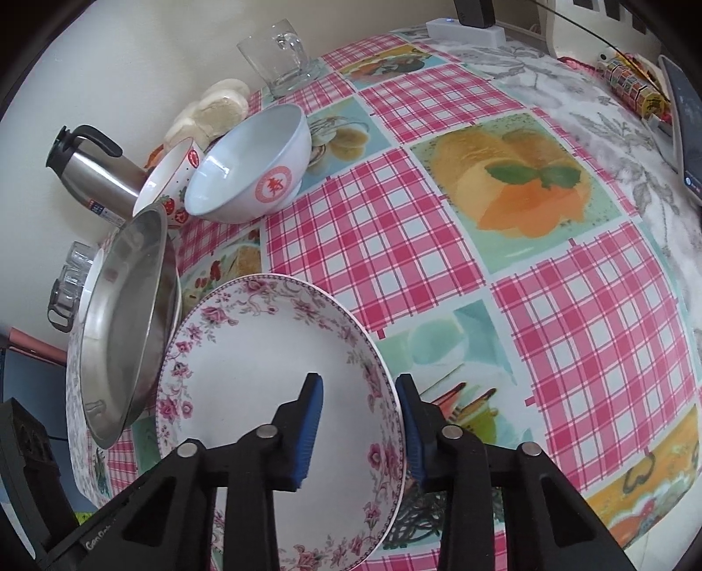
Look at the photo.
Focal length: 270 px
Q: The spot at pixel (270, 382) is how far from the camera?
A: 147 millimeters.
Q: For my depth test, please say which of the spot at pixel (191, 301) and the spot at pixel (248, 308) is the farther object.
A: The spot at pixel (191, 301).
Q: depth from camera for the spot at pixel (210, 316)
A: 161 millimeters.
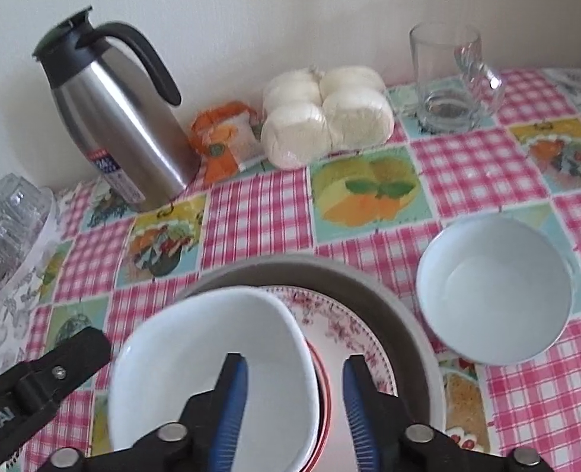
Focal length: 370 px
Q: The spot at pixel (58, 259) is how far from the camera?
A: 479 millimeters.
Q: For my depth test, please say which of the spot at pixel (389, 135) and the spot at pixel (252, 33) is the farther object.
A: The spot at pixel (252, 33).
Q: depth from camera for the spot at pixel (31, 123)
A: 520 millimeters.
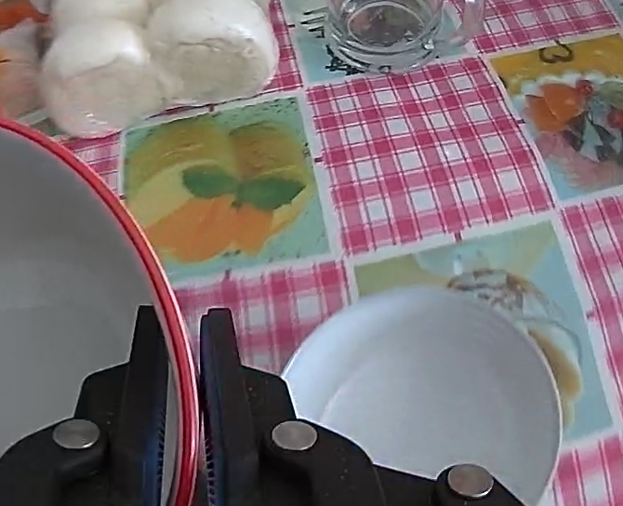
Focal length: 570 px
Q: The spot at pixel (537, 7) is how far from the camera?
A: 366 millimeters.
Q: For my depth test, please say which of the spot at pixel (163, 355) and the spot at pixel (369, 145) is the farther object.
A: The spot at pixel (369, 145).
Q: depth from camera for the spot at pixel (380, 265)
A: 292 millimeters.
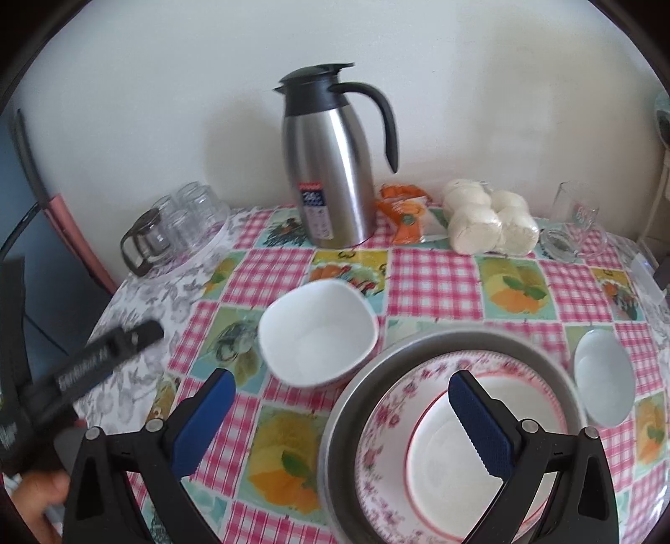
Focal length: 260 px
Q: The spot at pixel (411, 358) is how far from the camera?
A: 206 millimeters.
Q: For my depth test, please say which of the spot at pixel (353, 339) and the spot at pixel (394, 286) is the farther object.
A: The spot at pixel (394, 286).
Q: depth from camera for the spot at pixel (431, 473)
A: 165 millimeters.
